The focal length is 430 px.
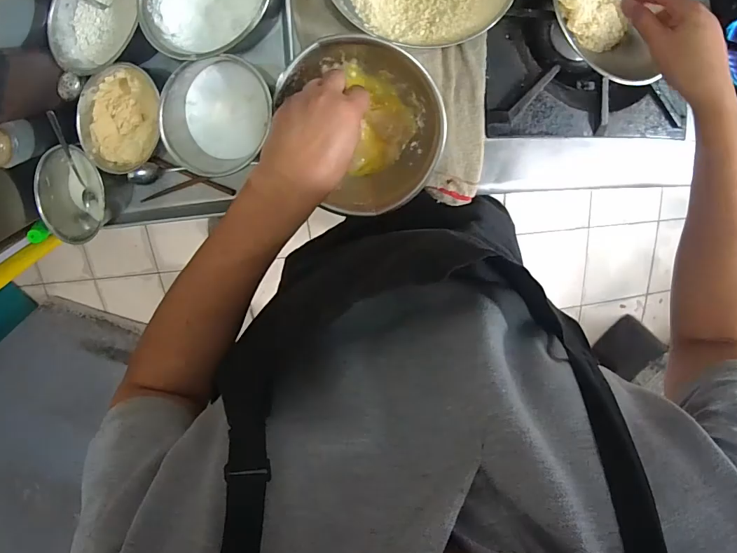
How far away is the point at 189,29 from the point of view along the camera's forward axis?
1.212ft

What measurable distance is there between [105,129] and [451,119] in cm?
39.8

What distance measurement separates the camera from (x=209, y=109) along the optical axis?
42.6 cm

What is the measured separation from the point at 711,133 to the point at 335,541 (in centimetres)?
38.1

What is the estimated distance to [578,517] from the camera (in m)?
0.143

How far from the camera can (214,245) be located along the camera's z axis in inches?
13.40

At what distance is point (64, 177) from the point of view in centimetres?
45.6

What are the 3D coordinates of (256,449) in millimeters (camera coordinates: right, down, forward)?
(-56, 85, 197)

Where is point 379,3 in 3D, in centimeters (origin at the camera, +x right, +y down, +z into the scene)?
(0.7, -27.6, 37.7)

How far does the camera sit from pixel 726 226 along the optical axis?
0.852 feet

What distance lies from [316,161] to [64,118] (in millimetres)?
311

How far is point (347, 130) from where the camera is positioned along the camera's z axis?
350mm

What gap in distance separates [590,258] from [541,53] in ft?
3.440

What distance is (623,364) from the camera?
141.7 centimetres

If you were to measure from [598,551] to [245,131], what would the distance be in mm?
461

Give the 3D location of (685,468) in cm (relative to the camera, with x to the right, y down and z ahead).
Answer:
(15.8, 10.2, 15.9)

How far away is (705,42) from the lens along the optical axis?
0.230 m
